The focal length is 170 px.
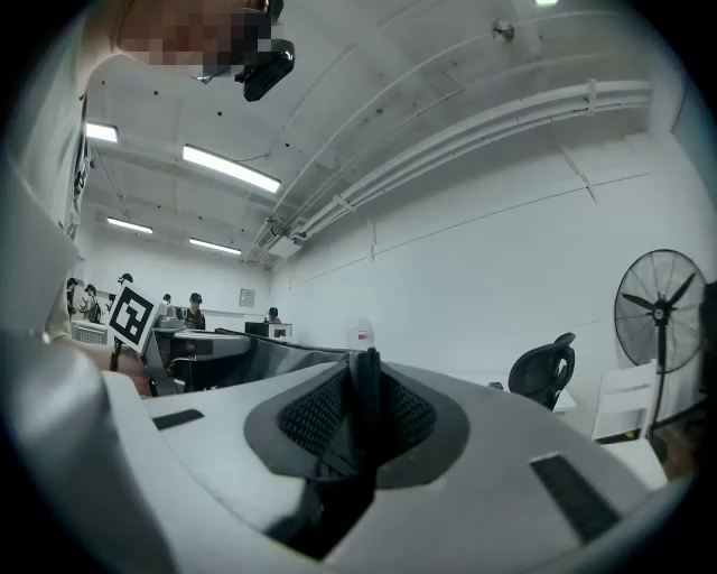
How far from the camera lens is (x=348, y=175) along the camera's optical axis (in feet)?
8.706

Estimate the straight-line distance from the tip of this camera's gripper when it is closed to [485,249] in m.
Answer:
1.780

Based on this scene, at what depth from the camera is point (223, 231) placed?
11.293 ft

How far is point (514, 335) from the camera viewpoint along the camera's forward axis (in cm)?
108.8

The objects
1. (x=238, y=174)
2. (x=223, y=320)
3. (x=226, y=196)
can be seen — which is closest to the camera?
(x=238, y=174)

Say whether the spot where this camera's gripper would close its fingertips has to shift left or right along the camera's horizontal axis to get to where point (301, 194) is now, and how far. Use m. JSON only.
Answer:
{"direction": "left", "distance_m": 1.146}

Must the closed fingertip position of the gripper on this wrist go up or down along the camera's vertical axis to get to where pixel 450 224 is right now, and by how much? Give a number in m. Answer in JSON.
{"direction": "up", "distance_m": 0.670}

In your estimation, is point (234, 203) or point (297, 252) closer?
point (234, 203)

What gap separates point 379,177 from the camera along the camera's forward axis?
181.7 centimetres

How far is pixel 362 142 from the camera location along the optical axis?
7.316ft

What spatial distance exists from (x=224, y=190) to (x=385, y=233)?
2973 millimetres

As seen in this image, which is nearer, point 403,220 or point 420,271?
point 420,271

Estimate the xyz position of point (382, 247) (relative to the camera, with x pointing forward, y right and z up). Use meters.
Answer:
(2.267, 0.304, 0.471)

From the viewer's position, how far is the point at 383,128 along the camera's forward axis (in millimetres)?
1994

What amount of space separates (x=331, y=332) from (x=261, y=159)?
310.5 centimetres

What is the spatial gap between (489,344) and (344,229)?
8.765 feet

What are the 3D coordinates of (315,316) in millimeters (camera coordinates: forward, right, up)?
(3073, -844, -659)

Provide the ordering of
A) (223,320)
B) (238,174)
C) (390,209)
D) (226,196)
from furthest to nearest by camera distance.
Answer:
(223,320)
(226,196)
(390,209)
(238,174)

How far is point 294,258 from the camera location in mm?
4237

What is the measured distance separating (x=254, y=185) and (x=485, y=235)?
3.472 meters

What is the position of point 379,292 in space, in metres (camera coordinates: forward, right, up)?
(2.174, 0.245, -0.135)

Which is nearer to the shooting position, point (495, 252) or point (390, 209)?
point (495, 252)

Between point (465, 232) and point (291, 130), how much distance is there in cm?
267.5

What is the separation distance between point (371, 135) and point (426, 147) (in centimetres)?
132.2

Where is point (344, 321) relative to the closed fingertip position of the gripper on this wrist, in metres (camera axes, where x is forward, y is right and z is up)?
(2.414, -0.234, -0.549)

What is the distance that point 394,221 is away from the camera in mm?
2200

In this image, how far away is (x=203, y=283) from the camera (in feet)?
11.795
